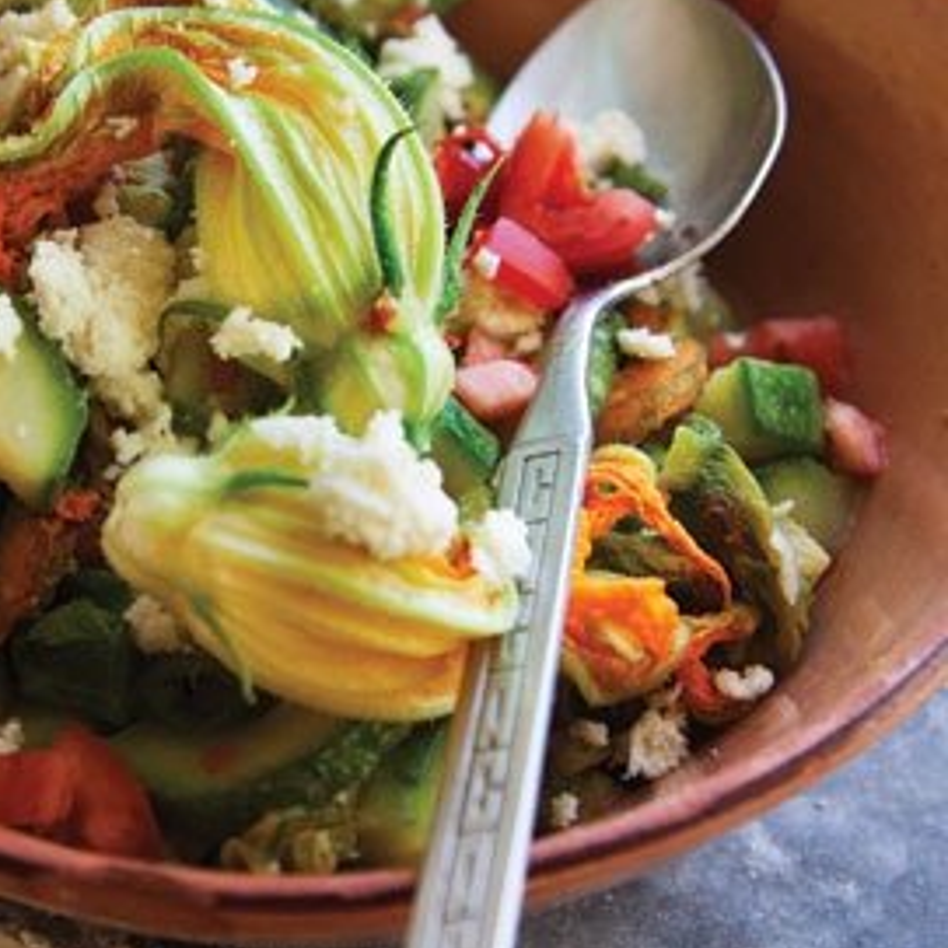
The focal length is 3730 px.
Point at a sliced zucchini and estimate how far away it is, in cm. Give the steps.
Pixel: (253, 764)
Opposite edges: (141, 781), (404, 732)
Size in the image = √((404 − 141)² + (781 − 732)²) = 268 px
Real size ≈ 3.7 cm
Depth = focal length × real size ÷ size in the image = 3730 × 3.7 ÷ 268 = 51.5 cm
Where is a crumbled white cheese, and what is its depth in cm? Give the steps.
Pixel: (369, 484)
Opposite edges: (271, 414), (449, 540)
Size in the image = √((449 − 271)² + (540 − 414)²) = 218 px
Real size ≈ 2.9 cm
Depth = focal length × real size ÷ size in the image = 3730 × 2.9 ÷ 218 = 49.6 cm
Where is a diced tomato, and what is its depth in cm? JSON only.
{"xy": [75, 795], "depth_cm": 52.4}
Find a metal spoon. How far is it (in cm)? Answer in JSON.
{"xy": [543, 477], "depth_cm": 53.4}
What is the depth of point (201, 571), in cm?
50.0
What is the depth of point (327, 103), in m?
0.544
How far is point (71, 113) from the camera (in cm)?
54.2
